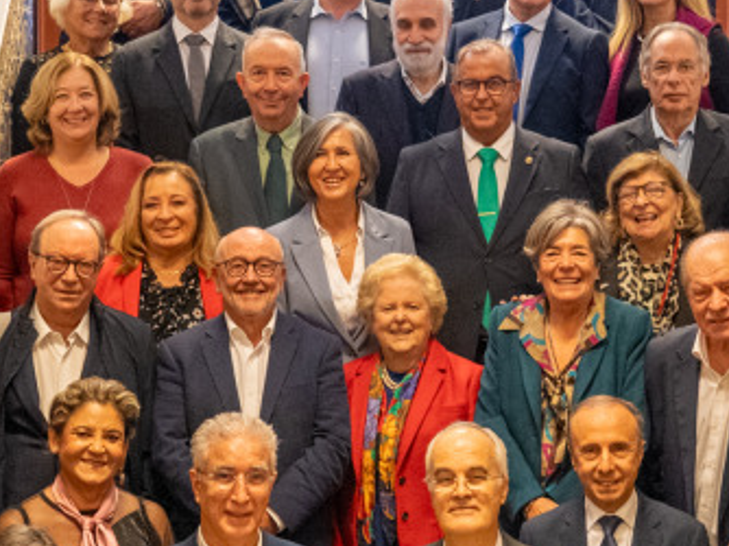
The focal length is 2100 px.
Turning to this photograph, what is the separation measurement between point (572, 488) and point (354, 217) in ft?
3.27

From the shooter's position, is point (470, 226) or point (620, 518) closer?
point (620, 518)

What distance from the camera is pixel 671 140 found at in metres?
5.63

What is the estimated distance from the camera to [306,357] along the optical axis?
16.2 ft

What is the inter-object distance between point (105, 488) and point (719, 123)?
6.54 feet

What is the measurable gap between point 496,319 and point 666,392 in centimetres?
45

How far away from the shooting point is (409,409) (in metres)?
4.94

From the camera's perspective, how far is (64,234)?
4.85 m

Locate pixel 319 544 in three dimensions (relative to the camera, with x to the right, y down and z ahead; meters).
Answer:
(-0.11, 0.64, 4.92)

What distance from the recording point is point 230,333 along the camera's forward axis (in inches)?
196

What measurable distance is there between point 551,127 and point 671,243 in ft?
2.96

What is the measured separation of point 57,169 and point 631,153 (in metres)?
1.52

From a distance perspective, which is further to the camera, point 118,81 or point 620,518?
point 118,81

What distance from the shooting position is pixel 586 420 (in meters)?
4.55

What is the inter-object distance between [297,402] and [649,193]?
3.43 feet

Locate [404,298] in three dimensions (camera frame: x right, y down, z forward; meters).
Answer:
(0.10, 0.06, 4.97)

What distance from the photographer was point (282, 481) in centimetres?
482

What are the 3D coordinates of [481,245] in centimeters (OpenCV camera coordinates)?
(30, -7, 546)

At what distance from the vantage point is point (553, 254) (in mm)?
4937

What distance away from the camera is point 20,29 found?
7.57 meters
